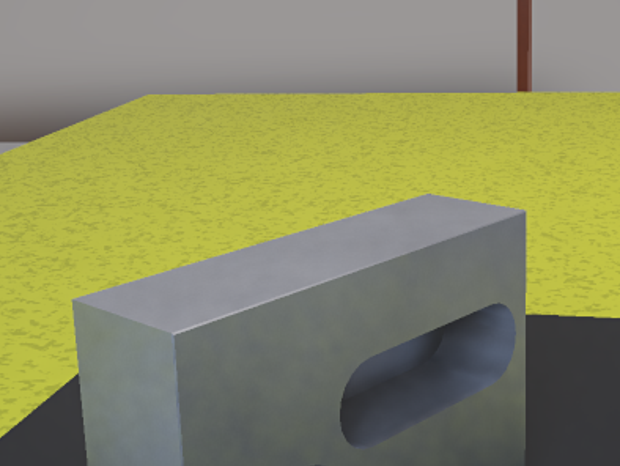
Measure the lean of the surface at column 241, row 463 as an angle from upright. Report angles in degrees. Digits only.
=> 0
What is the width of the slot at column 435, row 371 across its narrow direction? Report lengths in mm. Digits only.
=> 31
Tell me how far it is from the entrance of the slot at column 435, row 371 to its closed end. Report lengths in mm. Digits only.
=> 33
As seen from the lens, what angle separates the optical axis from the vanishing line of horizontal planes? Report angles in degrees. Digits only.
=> 15
